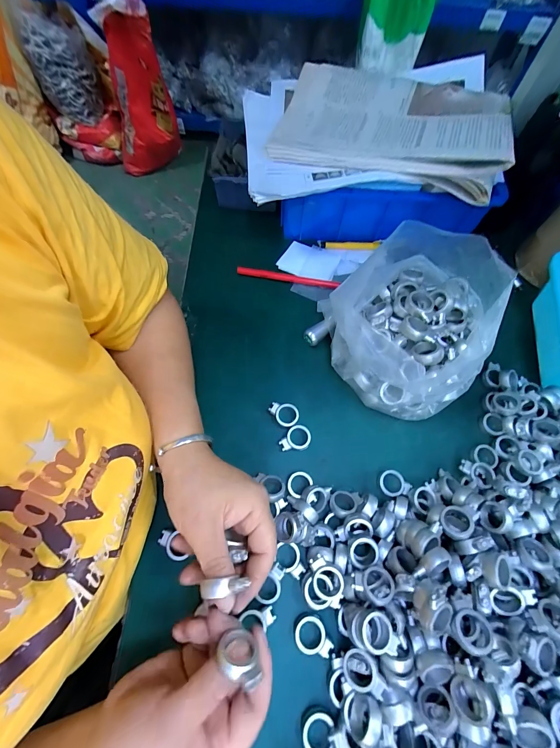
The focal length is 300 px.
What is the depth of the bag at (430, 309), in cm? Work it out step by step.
Endpoints: (352, 389), (492, 249)
Real size ~ 21.3 cm
Size in pixels = sqrt((492 - 352)**2 + (389 - 249)**2) = 198 px
Distance from the camera = focal length * real size / size in pixels = 300 * 21.3 / 198 = 32.3 cm
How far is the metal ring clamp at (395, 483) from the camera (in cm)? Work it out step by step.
Endpoints: (379, 486), (412, 486)
Real size ~ 3.4 cm
Size in pixels = 412 - 379 = 33 px
Distance from the camera = focal length * real size / size in pixels = 300 * 3.4 / 33 = 30.9 cm
